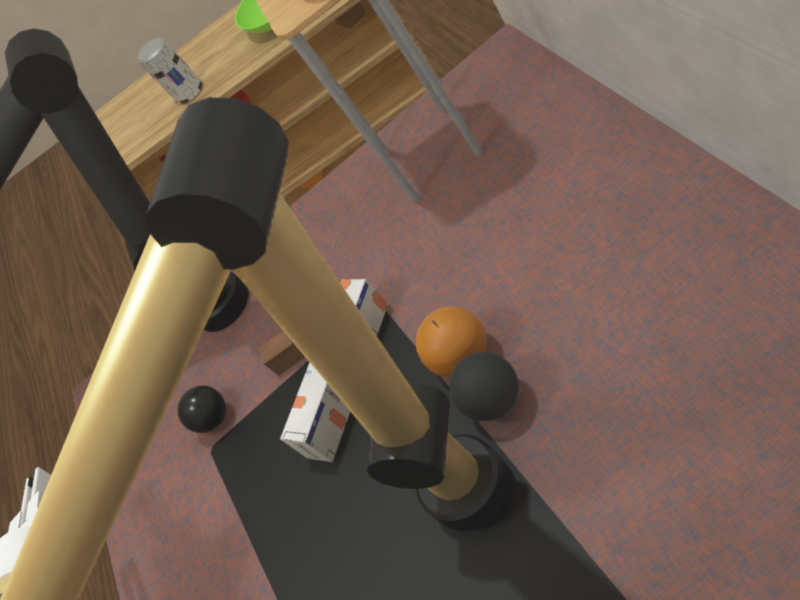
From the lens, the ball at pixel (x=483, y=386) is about seventy-seven centimetres away.
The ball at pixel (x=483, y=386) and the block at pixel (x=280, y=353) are thirty centimetres apart.
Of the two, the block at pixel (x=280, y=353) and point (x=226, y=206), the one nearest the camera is point (x=226, y=206).
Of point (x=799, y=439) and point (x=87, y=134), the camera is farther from point (x=87, y=134).
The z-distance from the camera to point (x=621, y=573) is sixty-eight centimetres.
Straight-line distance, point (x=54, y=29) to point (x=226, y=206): three hundred twenty-one centimetres.
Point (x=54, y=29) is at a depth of three hundred twenty-one centimetres.
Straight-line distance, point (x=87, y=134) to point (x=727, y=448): seventy centimetres.
